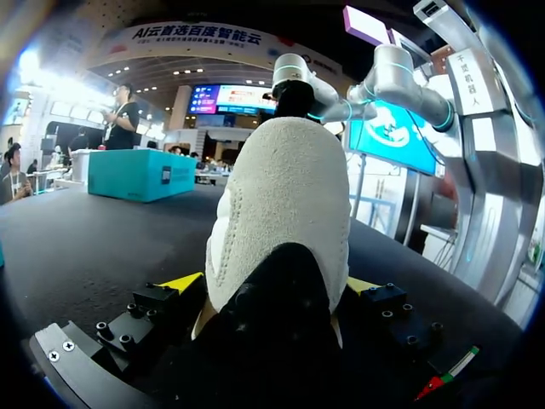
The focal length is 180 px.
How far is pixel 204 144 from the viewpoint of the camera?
5.814 m

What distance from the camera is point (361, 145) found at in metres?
1.354

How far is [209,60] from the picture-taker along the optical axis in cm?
485.2

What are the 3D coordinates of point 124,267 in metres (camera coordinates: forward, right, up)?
(0.132, -0.150, -0.060)

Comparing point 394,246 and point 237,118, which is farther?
point 237,118

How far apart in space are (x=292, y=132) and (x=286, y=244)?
4.0cm

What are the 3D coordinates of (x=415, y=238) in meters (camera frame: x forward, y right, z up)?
(1.521, 1.607, -0.332)

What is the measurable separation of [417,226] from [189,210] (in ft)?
6.972

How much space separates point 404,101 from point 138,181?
74.2cm

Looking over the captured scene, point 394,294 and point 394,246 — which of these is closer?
point 394,294

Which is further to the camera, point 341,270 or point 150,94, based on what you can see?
point 150,94

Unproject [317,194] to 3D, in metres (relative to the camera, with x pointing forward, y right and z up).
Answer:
(0.061, 0.016, 0.005)

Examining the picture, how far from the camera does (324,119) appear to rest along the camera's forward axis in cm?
57.5

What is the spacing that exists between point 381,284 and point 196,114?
24.723ft

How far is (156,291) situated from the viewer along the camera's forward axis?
64 millimetres

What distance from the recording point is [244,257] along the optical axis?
0.057 metres

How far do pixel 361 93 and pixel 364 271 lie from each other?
2.339 feet

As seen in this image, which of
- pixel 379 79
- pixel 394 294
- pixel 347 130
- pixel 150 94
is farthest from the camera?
pixel 150 94

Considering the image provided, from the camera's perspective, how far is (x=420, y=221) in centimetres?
148.3

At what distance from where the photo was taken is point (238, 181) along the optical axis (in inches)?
2.61

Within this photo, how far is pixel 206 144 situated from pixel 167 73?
372.7 centimetres

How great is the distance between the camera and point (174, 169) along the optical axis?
53.6 centimetres

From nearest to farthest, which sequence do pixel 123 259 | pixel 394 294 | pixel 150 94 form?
pixel 394 294
pixel 123 259
pixel 150 94
